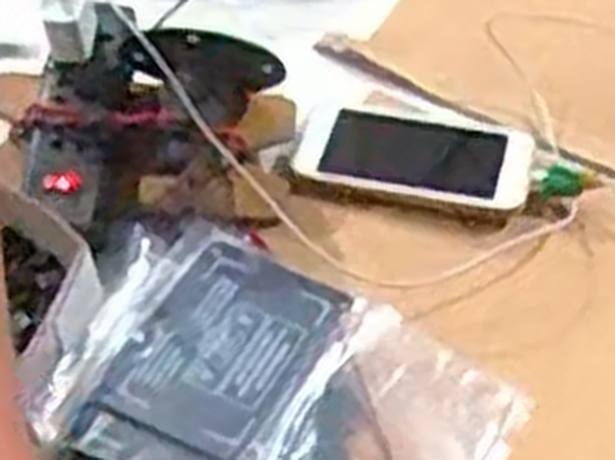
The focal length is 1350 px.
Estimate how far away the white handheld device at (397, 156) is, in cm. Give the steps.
Opposite edges: (298, 140), (531, 179)
True size ~ 16.3 cm
Apparent size = sqrt((531 - 298)**2 + (179 - 140)**2) = 236 px
Distance from the camera = focal length * true size / apparent size = 1350 * 16.3 / 236 = 93.2 cm
